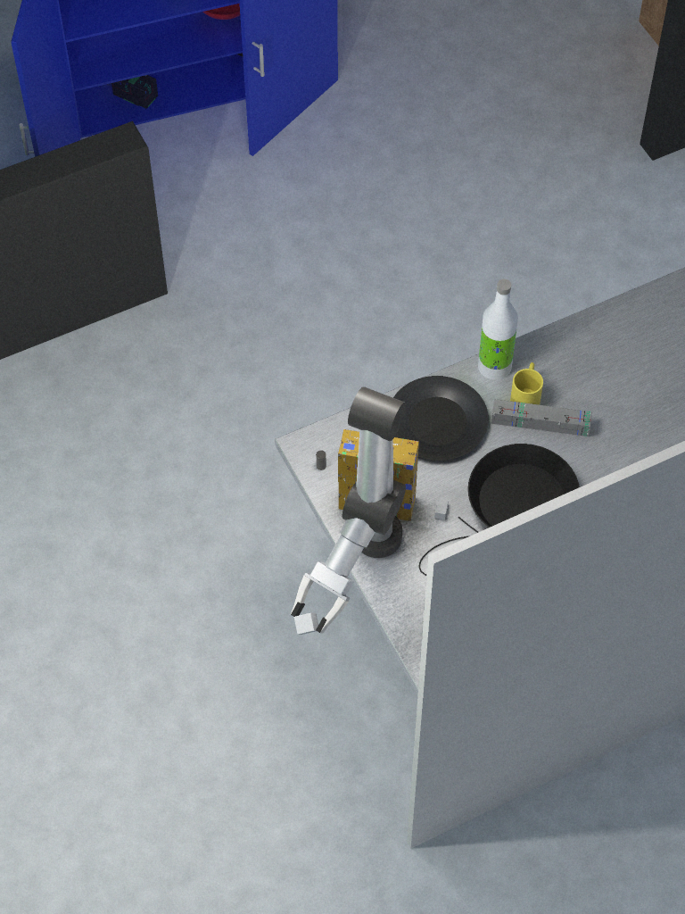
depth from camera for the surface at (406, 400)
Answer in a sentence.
From the viewpoint of this photo, the surface at (406, 400) is 13.7 ft away.

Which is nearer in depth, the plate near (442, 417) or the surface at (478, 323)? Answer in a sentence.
Of the surface at (478, 323) and the plate near (442, 417), the one nearer the lens is the plate near (442, 417).

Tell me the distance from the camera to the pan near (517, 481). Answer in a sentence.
In camera coordinates, the pan near (517, 481) has a depth of 13.4 ft.

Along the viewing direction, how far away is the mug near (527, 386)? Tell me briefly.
The depth of the mug near (527, 386) is 13.8 ft.

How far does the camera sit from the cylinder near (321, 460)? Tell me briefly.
The depth of the cylinder near (321, 460) is 13.3 ft.

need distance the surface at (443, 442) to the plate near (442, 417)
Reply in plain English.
Straight-line distance, the surface at (443, 442) to the plate near (442, 417): 0.2 ft.

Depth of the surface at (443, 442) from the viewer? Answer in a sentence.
The camera's distance to the surface at (443, 442) comes out to 13.6 ft.

